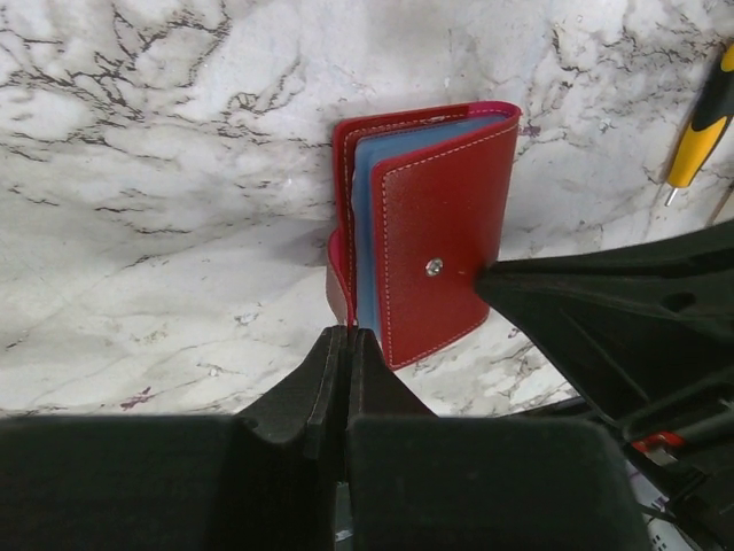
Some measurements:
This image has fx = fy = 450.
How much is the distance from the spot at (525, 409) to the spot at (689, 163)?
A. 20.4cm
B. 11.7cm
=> A
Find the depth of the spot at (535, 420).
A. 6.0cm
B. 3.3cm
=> B
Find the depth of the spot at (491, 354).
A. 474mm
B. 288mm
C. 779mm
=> B
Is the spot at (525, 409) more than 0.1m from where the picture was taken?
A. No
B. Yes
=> B
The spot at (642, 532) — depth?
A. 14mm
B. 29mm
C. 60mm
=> B
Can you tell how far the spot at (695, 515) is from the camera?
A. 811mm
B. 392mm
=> B
